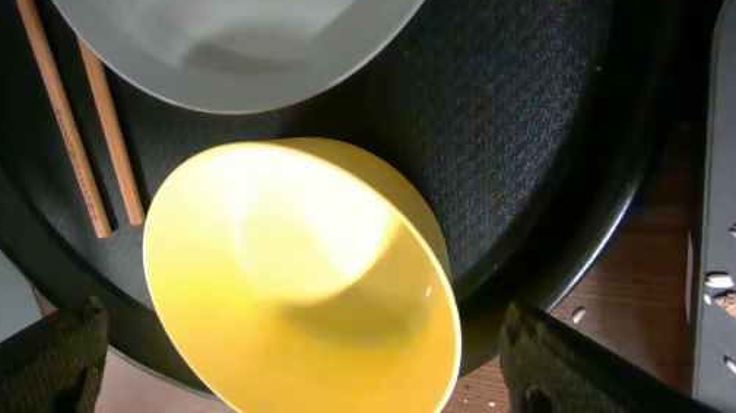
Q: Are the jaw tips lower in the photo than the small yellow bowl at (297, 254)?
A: Yes
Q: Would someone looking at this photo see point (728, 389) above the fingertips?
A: No
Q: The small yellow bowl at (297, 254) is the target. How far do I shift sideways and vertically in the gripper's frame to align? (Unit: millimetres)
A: Left by 2 mm, down by 57 mm
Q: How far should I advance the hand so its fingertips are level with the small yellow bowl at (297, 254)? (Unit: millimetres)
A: 98 mm
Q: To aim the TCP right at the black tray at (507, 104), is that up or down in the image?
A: Up
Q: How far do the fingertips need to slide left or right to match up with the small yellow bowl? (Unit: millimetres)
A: Left by 2 mm
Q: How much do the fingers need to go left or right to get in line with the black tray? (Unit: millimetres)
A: Right by 66 mm
